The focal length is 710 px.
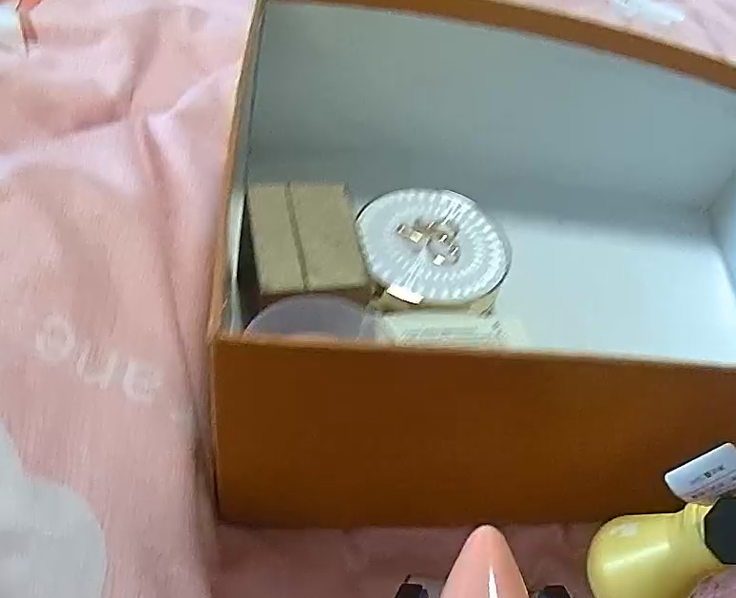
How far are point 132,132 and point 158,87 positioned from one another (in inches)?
2.30

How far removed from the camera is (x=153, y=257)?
285 millimetres

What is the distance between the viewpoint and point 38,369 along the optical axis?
0.210m

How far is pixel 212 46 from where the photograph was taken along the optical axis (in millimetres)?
436

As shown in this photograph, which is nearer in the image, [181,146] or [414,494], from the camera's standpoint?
[414,494]

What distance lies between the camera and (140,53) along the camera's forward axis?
40.3 cm

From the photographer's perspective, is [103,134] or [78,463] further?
[103,134]

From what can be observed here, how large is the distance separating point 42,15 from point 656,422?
1.395ft

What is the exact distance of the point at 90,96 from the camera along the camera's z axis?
35.9 cm

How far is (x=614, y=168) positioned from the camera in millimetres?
403

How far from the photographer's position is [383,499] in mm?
243

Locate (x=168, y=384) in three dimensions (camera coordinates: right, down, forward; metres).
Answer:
(-0.071, 0.028, 0.244)

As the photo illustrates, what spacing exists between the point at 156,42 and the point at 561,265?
0.287 metres

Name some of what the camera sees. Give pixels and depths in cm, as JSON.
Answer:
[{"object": "orange box", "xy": [535, 435], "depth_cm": 21.4}]

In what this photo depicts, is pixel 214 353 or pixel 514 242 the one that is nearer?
pixel 214 353

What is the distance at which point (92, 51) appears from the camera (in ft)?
1.262

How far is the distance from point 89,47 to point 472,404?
1.086 ft

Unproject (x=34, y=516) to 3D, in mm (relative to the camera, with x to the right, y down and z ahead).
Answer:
(-95, 55, 177)
